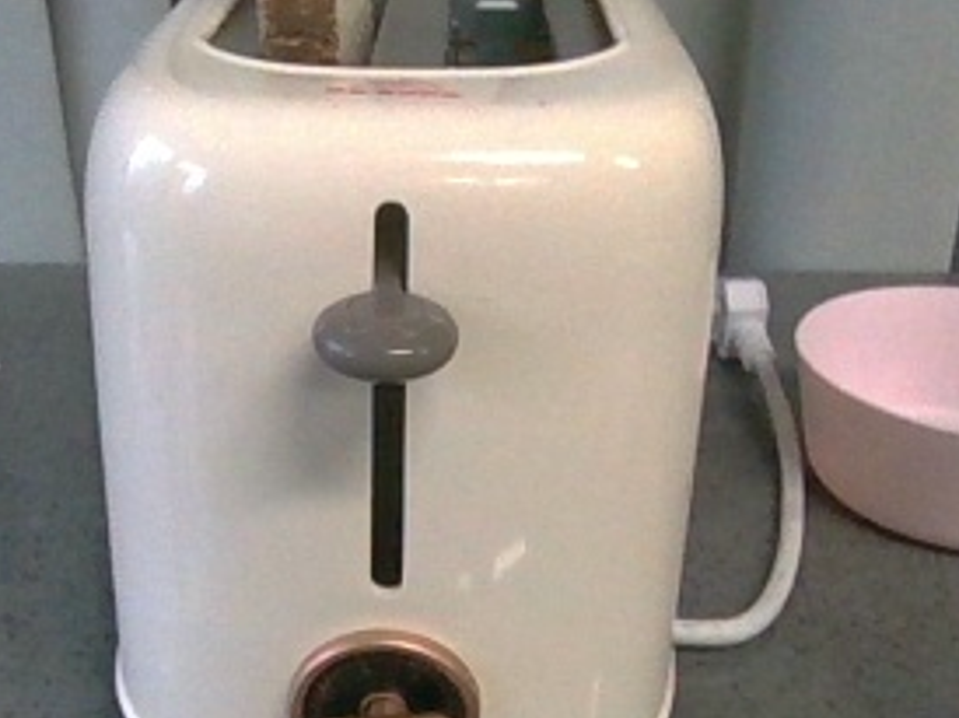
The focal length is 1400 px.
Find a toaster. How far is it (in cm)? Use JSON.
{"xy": [404, 281], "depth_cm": 24.2}
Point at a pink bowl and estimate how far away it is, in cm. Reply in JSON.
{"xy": [957, 471], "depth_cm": 39.3}
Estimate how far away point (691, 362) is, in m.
0.27
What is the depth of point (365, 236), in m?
0.24
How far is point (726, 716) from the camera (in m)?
0.35
